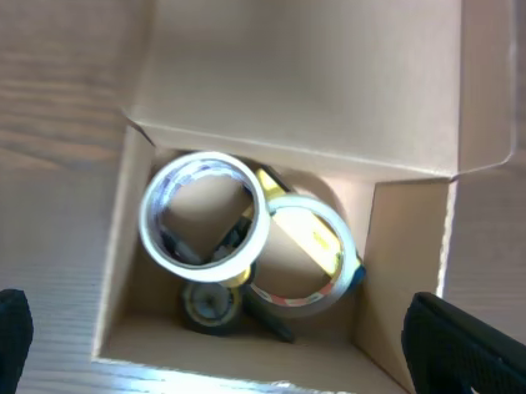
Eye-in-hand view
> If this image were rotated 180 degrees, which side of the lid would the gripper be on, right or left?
right
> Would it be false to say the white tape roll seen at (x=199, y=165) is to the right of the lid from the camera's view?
yes
